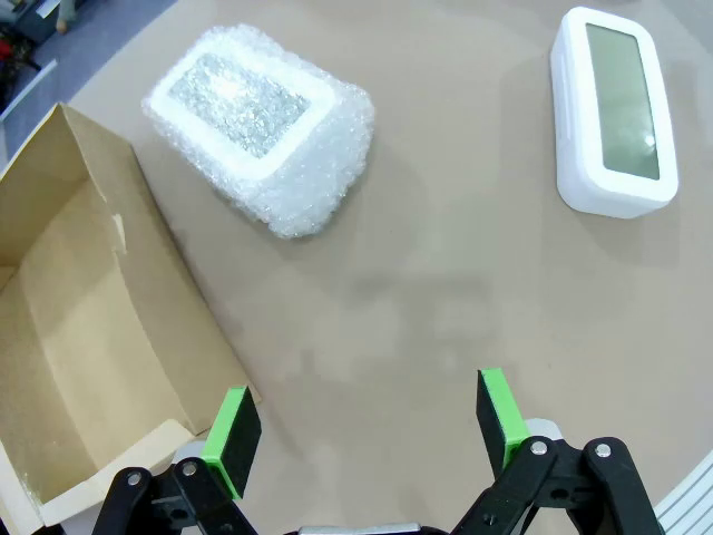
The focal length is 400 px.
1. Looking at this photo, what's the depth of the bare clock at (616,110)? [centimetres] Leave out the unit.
19.2
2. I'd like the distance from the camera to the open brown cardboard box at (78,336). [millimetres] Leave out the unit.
282
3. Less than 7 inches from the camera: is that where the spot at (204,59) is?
No.
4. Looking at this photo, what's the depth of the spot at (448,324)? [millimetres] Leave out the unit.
242
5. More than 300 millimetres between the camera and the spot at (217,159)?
No.
